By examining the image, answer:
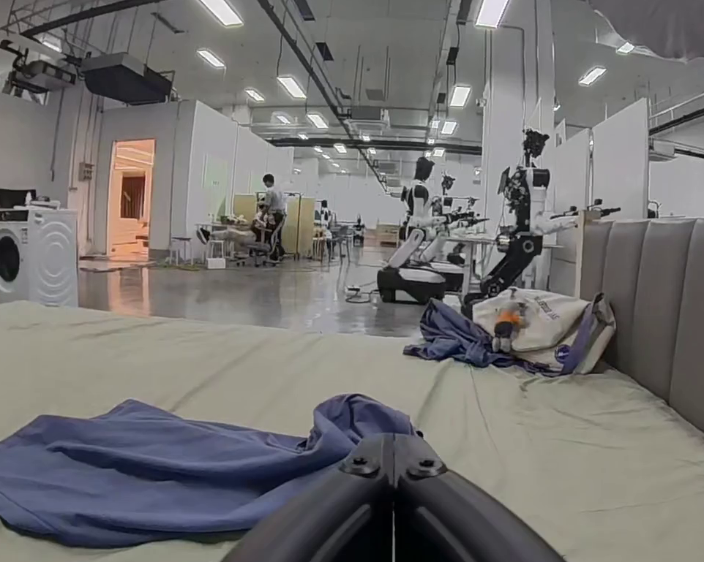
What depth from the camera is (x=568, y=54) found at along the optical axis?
613.3cm

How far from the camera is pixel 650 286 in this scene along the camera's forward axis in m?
0.685

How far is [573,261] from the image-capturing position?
3.473 m

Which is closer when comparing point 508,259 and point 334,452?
point 334,452

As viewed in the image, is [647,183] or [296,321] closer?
[647,183]

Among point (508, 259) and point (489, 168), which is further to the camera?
point (489, 168)

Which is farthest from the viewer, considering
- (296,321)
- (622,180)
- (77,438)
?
(296,321)

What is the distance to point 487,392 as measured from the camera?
2.420ft

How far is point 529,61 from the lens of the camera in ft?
18.230

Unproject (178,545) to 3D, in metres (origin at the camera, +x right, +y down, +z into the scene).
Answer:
(-0.169, 0.249, 0.324)

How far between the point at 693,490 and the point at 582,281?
74.8 centimetres

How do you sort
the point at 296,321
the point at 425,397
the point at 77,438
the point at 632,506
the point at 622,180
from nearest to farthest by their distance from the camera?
the point at 632,506 → the point at 77,438 → the point at 425,397 → the point at 622,180 → the point at 296,321

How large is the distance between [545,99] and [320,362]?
20.715ft

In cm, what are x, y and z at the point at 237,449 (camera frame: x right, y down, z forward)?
(-14.2, 20.3, 47.1)

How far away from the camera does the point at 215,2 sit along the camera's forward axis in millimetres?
4083

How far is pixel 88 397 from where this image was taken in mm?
614

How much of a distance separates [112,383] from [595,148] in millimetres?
3612

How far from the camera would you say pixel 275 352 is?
3.129 ft

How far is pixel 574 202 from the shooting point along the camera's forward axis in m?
3.432

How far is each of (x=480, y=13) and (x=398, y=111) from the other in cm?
374.0

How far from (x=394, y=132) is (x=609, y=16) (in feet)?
23.695

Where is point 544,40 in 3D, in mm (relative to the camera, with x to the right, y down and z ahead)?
(3006, -3857, 5425)

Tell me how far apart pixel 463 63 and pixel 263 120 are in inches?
161.23
